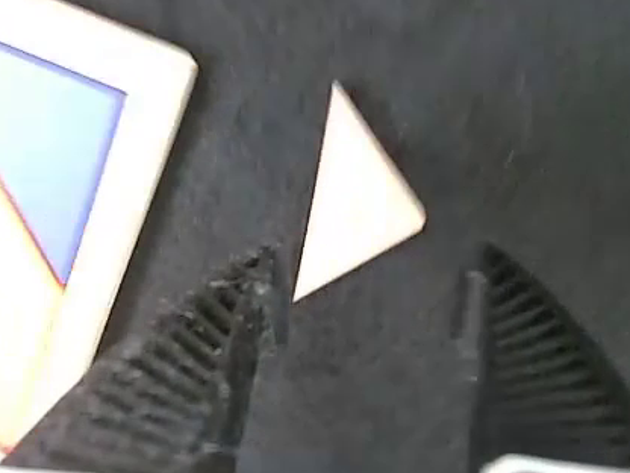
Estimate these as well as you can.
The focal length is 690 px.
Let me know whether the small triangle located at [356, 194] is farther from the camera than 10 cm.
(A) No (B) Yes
(B)
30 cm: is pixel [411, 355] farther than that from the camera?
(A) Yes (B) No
(B)
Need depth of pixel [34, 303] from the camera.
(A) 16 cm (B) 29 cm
(A)
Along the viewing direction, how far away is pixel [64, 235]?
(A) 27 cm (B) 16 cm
(B)
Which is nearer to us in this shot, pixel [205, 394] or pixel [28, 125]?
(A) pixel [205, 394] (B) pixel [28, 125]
(A)
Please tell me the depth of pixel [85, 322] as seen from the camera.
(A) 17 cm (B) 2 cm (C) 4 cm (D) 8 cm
(A)
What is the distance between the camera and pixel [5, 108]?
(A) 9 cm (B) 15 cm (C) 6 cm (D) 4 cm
(B)
